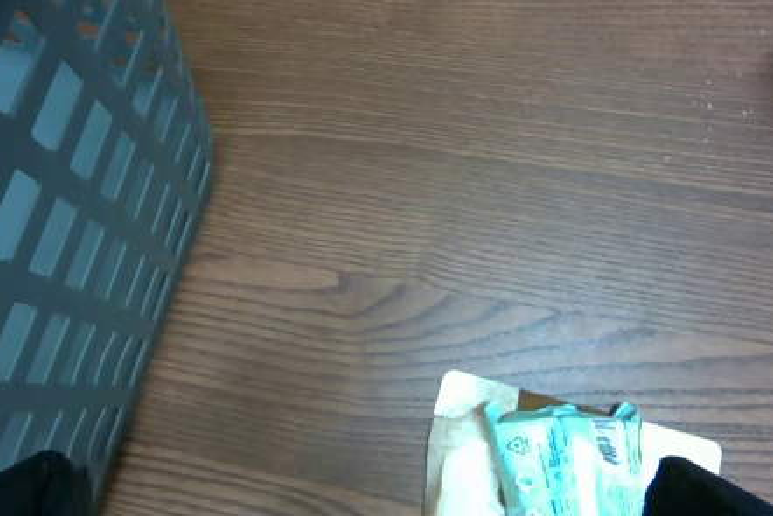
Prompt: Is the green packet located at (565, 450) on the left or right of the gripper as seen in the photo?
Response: right

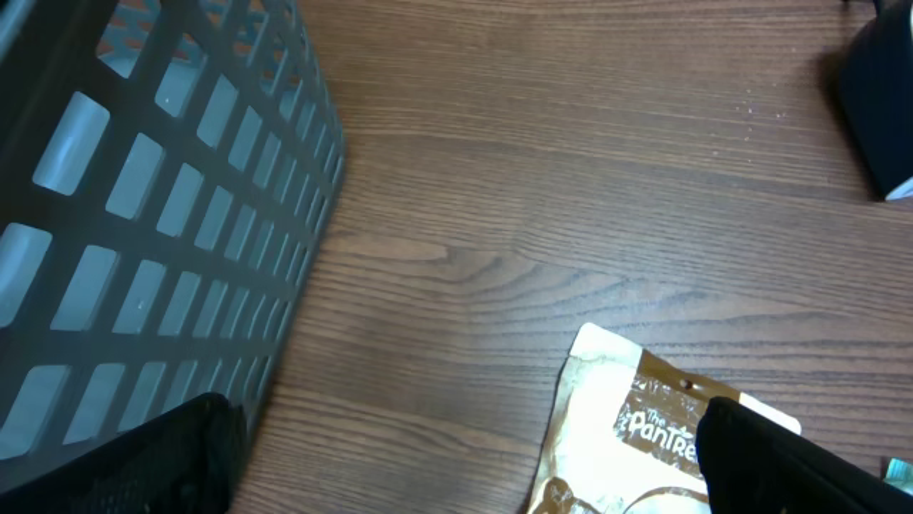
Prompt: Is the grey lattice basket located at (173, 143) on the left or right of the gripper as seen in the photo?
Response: left

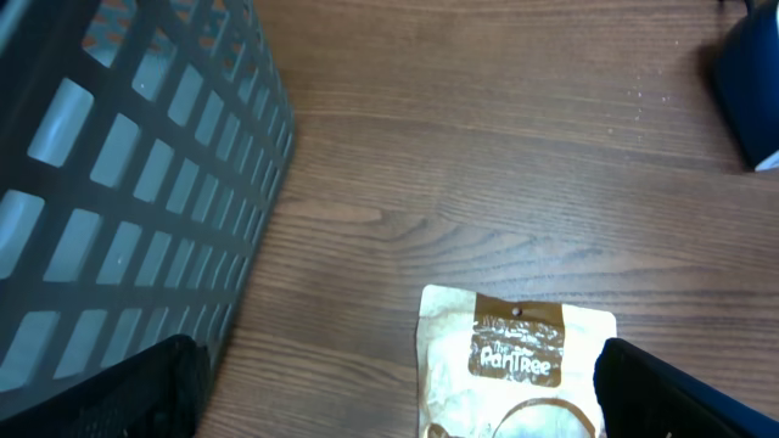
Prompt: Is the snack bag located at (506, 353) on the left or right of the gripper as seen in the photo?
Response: right

